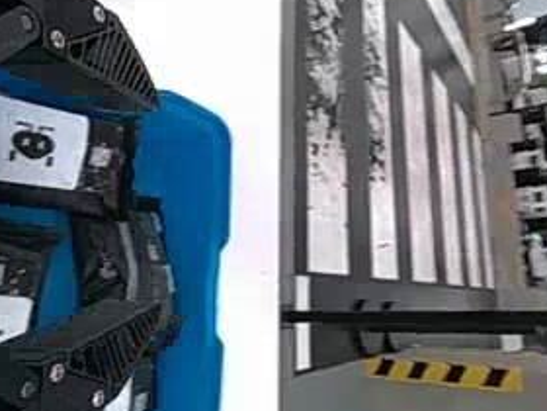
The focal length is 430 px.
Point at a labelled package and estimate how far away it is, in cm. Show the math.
Position in the image: (43, 157)
Opposite edges: (39, 204), (49, 109)
Apparent size = √((49 − 39)² + (204 − 109)²) = 96 px
Actual size ≈ 6.7 cm
Distance = focal length × actual size / apparent size = 430 × 6.7 / 96 = 30.0 cm
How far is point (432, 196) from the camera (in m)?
4.011
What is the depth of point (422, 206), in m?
3.706
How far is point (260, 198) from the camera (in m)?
0.560
